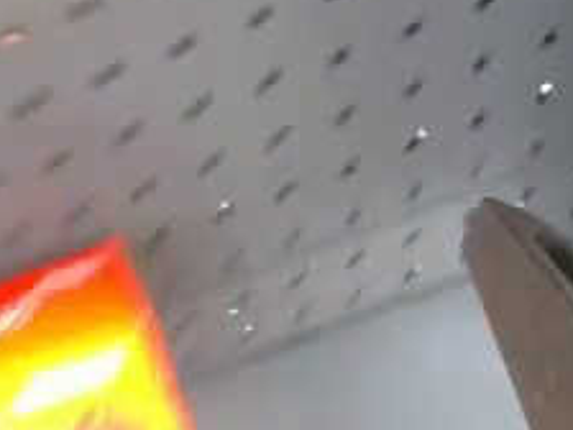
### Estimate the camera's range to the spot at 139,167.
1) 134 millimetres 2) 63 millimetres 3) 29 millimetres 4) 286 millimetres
4)

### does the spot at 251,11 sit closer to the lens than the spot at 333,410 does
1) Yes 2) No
1)

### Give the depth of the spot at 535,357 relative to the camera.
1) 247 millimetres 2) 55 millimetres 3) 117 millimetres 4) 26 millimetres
3)

